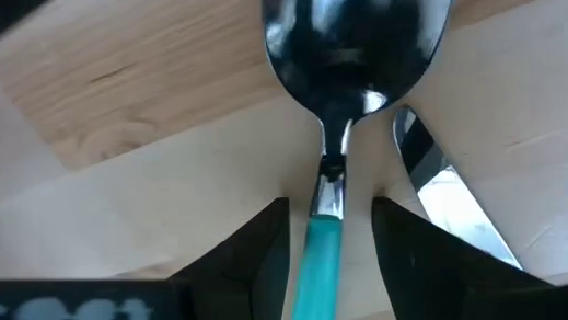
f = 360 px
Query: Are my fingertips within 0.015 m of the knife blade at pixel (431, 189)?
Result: nope
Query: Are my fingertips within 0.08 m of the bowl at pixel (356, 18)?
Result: yep
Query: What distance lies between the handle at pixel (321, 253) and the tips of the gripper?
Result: Close to 1.3 cm.
